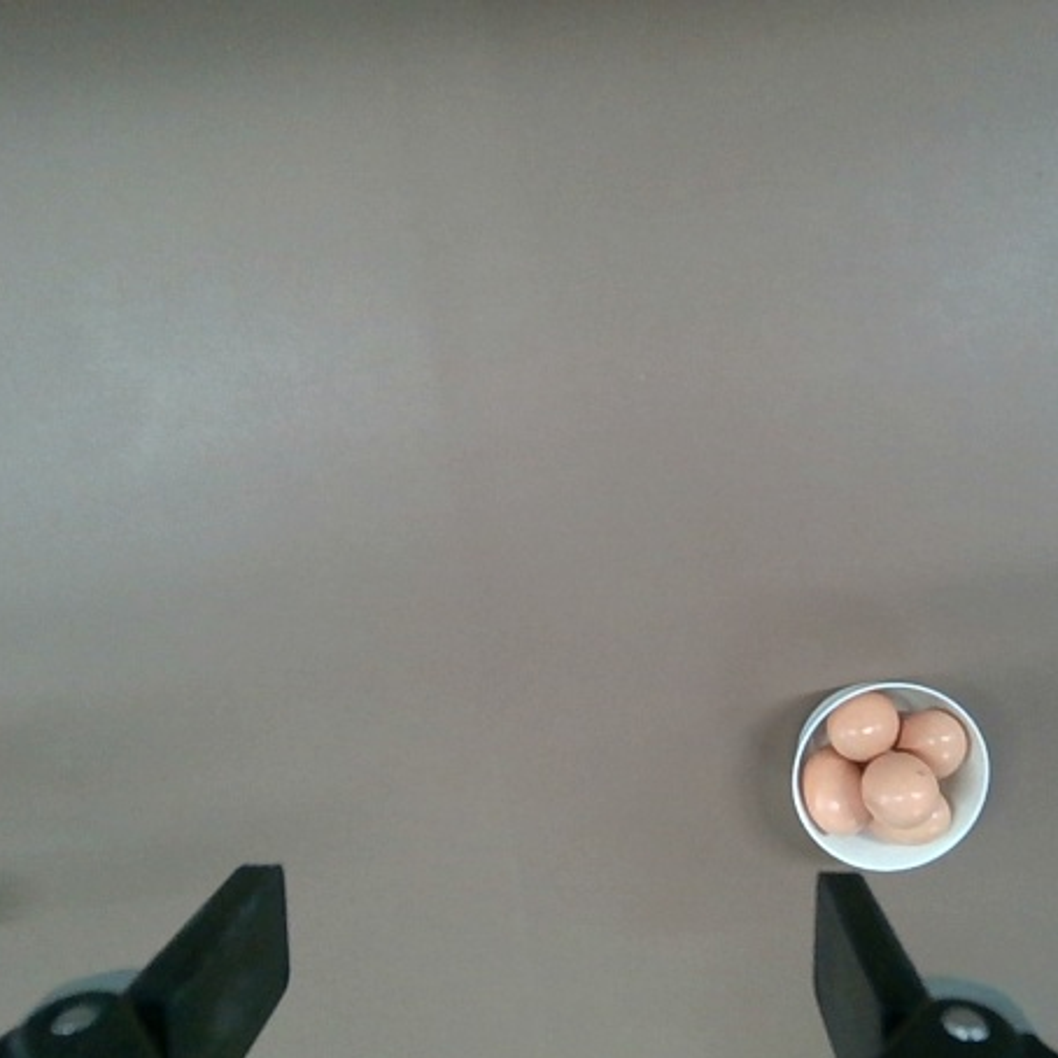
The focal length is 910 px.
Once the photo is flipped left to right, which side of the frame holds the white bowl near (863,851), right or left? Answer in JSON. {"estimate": "left"}
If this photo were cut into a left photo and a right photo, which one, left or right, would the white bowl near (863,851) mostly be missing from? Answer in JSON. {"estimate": "left"}
